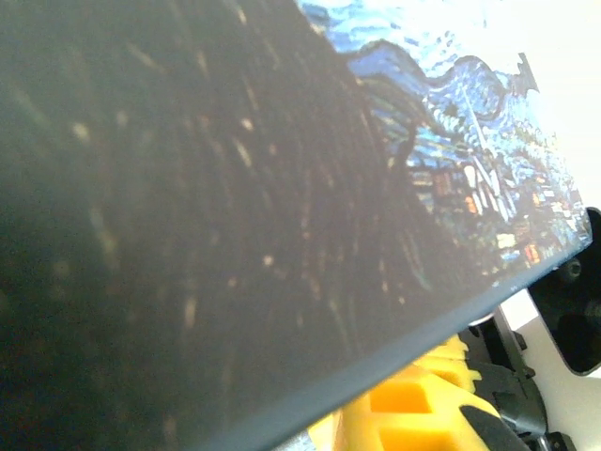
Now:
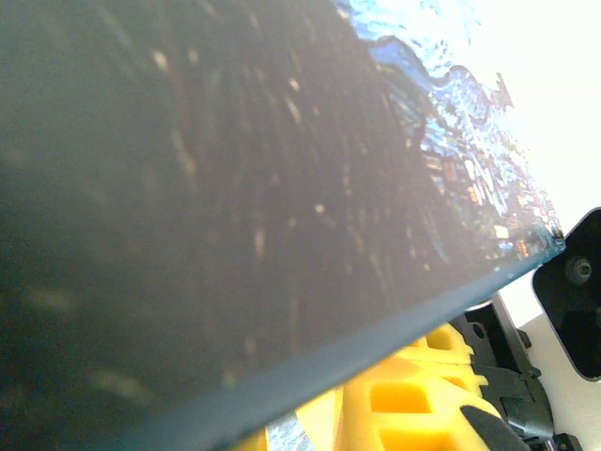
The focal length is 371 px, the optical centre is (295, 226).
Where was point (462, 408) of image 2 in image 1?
on the gripper
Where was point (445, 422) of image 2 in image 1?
on the gripper
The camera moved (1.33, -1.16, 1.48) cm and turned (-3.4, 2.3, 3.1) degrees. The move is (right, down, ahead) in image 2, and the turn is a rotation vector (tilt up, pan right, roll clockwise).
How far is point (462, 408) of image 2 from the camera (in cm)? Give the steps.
Same point in image 1: it moves with the camera, so can't triangulate
Depth by eye ≈ 6.2 cm
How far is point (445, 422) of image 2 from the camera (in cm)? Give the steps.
Same point in image 1: it moves with the camera, so can't triangulate
Depth by eye ≈ 5.9 cm
